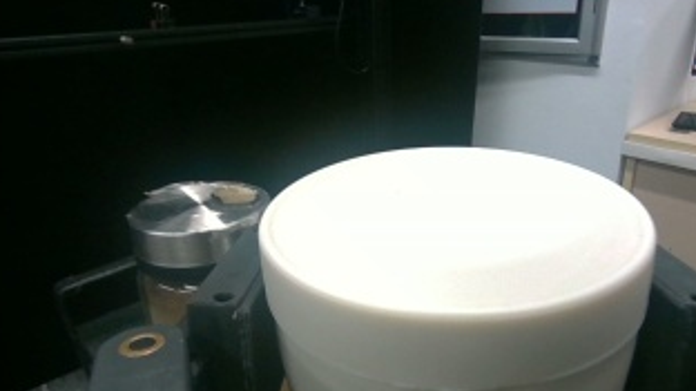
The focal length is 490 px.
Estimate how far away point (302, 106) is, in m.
1.392
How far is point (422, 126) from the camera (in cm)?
149.2
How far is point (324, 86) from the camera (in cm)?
142.4
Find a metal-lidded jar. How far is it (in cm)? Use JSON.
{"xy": [188, 220], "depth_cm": 18.3}
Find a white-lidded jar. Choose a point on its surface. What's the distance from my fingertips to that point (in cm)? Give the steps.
Where the fingertips would meet: at (432, 245), depth ≈ 11.2 cm
White-lidded jar: at (458, 258), depth ≈ 6.3 cm
Ahead = object depth − fingertip depth = 6.3 − 11.2 = -4.9 cm
Right of the fingertips ≈ 0.0 cm
Down from the fingertips ≈ -0.1 cm
Straight-line distance = √(ahead² + right² + down²) = √((-4.9)² + 0.0² + (-0.1)²) = 4.9 cm
